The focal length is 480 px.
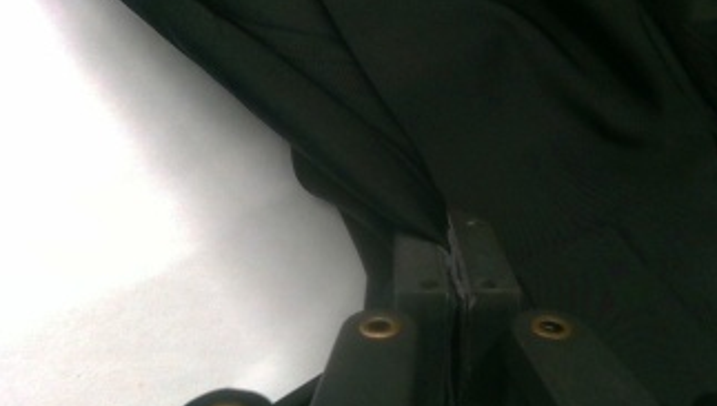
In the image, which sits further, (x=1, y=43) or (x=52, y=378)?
(x=1, y=43)

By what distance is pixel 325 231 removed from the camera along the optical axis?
13.9 cm

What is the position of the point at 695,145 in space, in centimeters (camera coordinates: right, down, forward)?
(13.9, -2.4, 18.9)

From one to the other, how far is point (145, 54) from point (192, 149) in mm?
33

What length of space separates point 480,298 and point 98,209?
0.104m

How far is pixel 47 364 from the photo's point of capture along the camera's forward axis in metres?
0.116

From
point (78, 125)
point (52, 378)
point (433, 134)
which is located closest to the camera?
point (52, 378)

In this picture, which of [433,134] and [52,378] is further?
[433,134]

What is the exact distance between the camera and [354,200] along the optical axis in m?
0.126

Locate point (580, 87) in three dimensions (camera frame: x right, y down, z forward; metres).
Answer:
(0.086, -0.045, 0.182)

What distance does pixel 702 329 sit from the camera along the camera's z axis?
161 millimetres

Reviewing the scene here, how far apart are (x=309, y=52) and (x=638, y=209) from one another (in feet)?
0.425

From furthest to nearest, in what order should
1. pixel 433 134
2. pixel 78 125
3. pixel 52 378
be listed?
pixel 433 134
pixel 78 125
pixel 52 378

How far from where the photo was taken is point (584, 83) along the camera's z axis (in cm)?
18.3

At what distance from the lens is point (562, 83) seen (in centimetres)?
18.1

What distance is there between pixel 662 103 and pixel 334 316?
0.159 m

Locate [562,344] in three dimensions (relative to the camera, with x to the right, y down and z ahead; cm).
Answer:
(2.9, 2.0, 6.5)

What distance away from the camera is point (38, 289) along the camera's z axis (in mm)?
121

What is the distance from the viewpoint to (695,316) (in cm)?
16.2

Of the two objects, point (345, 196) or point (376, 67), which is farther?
point (376, 67)

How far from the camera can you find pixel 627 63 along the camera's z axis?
0.612 feet

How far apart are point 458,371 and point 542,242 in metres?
0.093

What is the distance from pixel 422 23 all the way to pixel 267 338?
0.120 m
